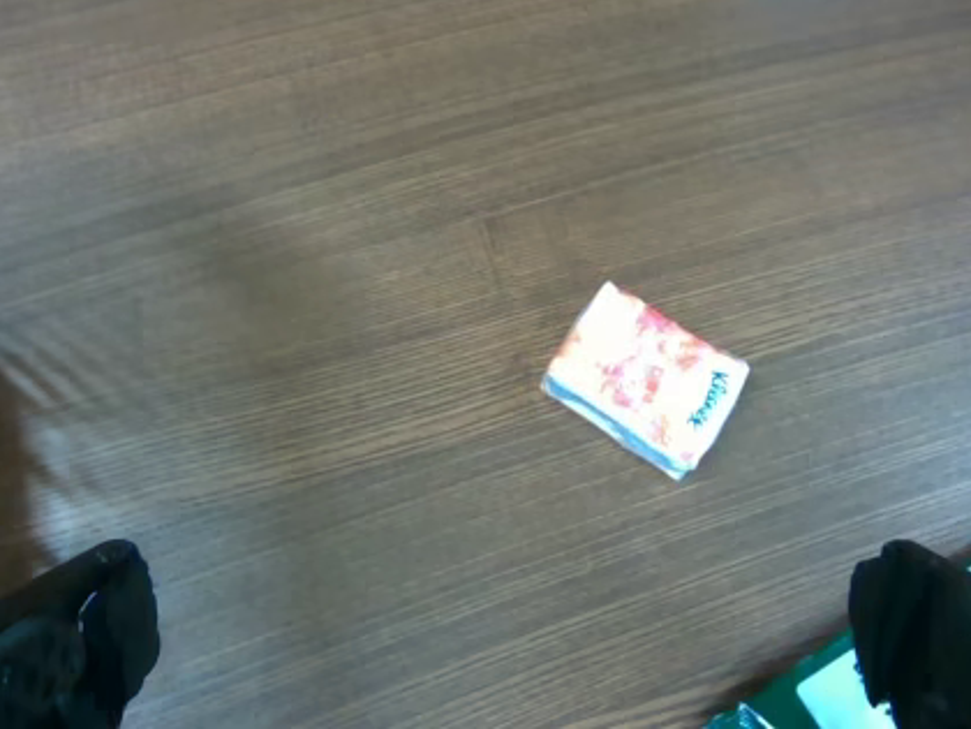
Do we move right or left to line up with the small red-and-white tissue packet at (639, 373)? Relative to the end effector, the small red-and-white tissue packet at (639, 373) falls on the right.
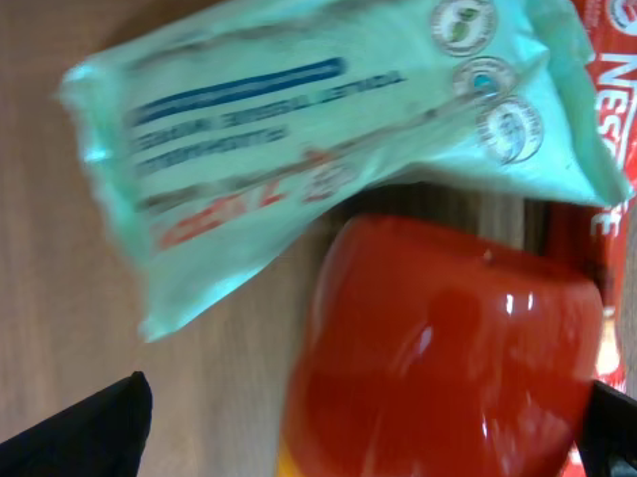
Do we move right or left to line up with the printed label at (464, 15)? Relative to the end effector, the printed label at (464, 15) falls on the right.
